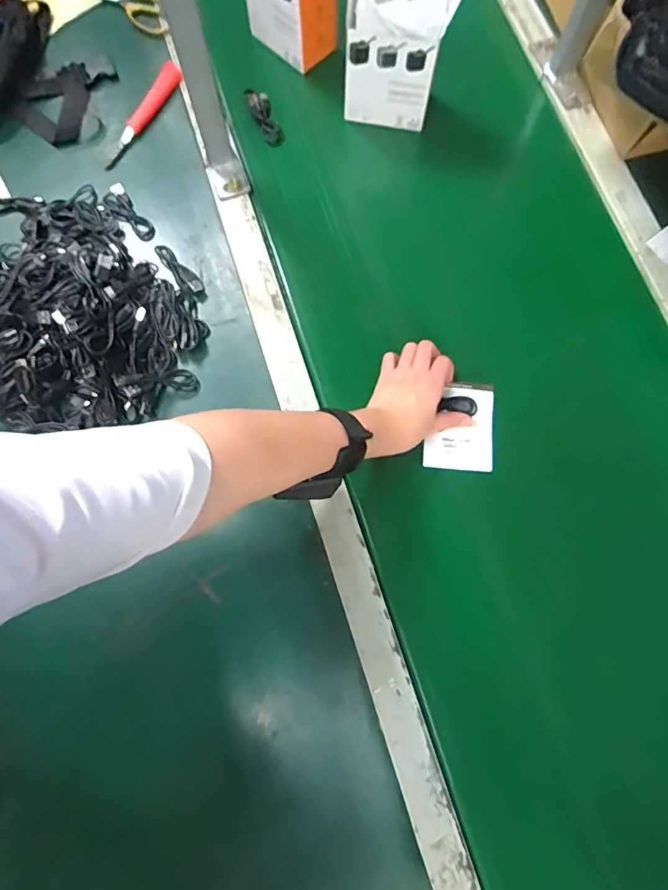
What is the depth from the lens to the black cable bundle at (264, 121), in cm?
59.9
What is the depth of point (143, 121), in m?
0.592
